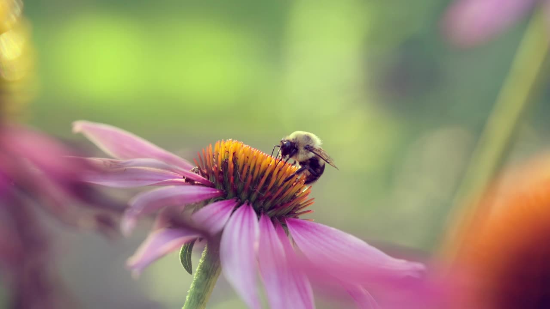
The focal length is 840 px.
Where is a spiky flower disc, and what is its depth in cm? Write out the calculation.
Pixel: (255, 178)
Opposite edges: (199, 152), (311, 211)
Span in the image = sqrt((311 - 199)^2 + (211 - 152)^2) = 127 px
Real span ≈ 4.0 cm
Depth = focal length * real span / span in the image = 840 * 4.0 / 127 = 26.5 cm
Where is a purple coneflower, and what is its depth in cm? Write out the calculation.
Pixel: (238, 220)
Opposite edges: (73, 129), (417, 275)
Span in the image = sqrt((417 - 73)^2 + (275 - 129)^2) = 374 px
Real span ≈ 10.0 cm
Depth = focal length * real span / span in the image = 840 * 10.0 / 374 = 22.5 cm
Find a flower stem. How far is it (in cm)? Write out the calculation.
Pixel: (204, 278)
Opposite edges: (194, 308), (215, 244)
Span in the image = sqrt((215 - 194)^2 + (308 - 244)^2) = 67 px
Real span ≈ 1.8 cm
Depth = focal length * real span / span in the image = 840 * 1.8 / 67 = 22.6 cm
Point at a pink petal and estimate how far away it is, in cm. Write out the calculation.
Pixel: (346, 254)
Opposite edges: (288, 228), (419, 275)
Span in the image = sqrt((419 - 288)^2 + (275 - 228)^2) = 139 px
Real span ≈ 3.8 cm
Depth = focal length * real span / span in the image = 840 * 3.8 / 139 = 23.0 cm
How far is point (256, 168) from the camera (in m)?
0.27
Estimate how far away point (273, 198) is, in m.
0.26
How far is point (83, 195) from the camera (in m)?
0.14
